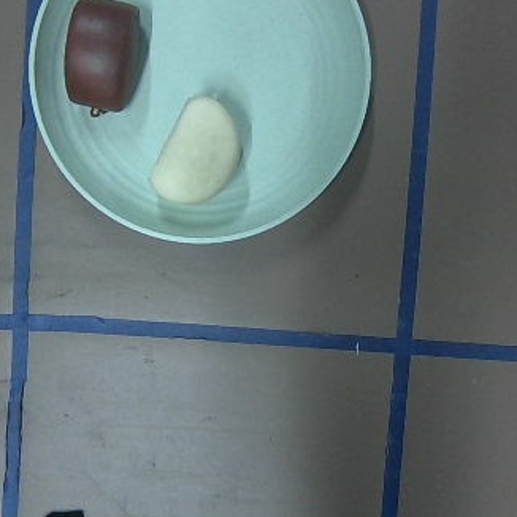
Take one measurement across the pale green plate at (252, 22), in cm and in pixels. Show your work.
True size ≈ 19.9 cm
Opposite edges: (30, 69), (370, 69)
Size in pixels = 370 − 30 = 340 px
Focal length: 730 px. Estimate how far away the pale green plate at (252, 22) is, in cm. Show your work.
Depth = focal length × true size / size in pixels = 730 × 19.9 / 340 = 42.7 cm
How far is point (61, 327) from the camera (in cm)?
46.4
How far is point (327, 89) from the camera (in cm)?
44.7
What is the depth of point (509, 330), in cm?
46.1
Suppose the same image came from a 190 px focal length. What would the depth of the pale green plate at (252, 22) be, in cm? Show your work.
Depth = focal length × true size / size in pixels = 190 × 19.9 / 340 = 11.1 cm
